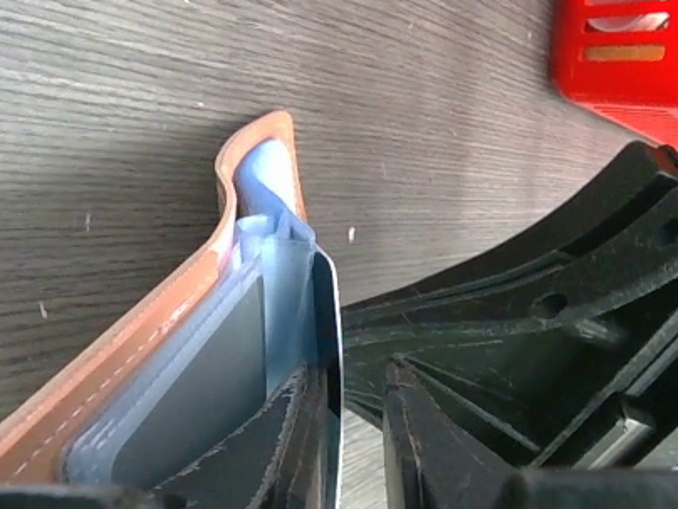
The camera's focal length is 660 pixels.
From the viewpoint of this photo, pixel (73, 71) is 0.15 metres away.
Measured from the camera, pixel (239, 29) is 0.19 metres away.
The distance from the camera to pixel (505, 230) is 0.34 metres.
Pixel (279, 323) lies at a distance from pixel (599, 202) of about 0.10 metres.
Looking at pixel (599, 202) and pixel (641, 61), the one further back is pixel (641, 61).
